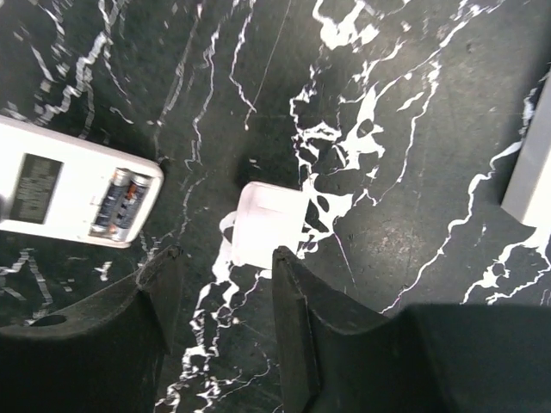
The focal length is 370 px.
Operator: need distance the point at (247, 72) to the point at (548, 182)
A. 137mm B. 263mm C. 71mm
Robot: A. 137mm
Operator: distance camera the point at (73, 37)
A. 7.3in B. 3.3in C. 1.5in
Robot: A. 7.3in
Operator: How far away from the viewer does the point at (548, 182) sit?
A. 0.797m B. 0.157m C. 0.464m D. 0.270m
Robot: B. 0.157m
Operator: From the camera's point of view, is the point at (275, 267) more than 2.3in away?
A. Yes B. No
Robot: A. Yes
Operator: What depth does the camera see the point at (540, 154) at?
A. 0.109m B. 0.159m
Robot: B. 0.159m
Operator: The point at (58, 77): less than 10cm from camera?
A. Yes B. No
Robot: B. No
